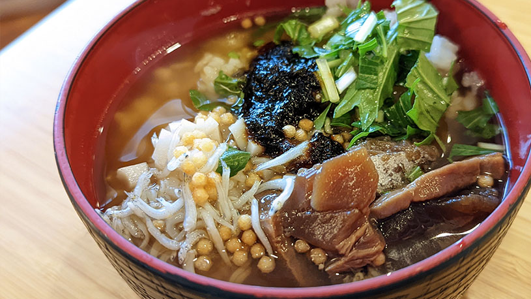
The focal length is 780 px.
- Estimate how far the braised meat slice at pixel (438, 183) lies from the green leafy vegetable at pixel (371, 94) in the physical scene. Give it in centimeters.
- ~3.5 centimetres
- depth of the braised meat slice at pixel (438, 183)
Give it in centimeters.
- ~20.4 centimetres
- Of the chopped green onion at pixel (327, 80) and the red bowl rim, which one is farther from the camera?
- the chopped green onion
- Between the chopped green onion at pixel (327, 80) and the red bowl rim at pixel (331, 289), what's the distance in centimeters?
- ~8.7 centimetres
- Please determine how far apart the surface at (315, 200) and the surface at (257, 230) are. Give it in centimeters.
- ~1.9 centimetres
